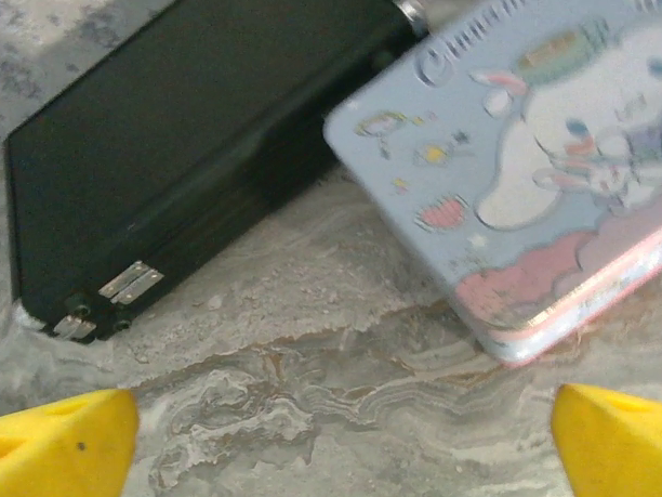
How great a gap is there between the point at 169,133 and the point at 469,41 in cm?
18.0

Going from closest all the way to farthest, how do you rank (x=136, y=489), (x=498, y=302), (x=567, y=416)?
(x=567, y=416) < (x=498, y=302) < (x=136, y=489)

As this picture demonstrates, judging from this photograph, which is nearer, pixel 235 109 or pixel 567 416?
pixel 567 416

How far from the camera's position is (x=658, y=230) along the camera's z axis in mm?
127

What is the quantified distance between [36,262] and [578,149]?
294 mm

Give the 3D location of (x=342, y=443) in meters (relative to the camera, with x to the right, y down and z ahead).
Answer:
(0.006, 0.096, 0.207)

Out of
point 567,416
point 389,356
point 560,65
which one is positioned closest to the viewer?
point 567,416

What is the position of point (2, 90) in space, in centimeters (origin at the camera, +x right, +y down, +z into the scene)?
(-37.7, -18.1, 48.8)

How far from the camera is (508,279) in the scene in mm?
137

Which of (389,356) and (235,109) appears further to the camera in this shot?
(235,109)

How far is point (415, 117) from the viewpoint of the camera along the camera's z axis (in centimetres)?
18.0

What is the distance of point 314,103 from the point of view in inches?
9.23

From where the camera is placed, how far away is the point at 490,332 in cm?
13.6

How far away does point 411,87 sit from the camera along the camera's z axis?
0.19m

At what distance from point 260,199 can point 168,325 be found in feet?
0.35

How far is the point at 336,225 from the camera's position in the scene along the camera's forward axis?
26.5 cm

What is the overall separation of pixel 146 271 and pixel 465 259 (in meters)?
0.19

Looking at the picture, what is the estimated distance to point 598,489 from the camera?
0.08 meters

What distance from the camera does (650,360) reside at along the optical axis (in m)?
0.17

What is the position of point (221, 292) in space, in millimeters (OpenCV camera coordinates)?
(-72, 29, 277)

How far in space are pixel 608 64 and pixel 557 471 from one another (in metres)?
0.16

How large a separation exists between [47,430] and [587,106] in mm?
182

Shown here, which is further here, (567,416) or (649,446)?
(567,416)
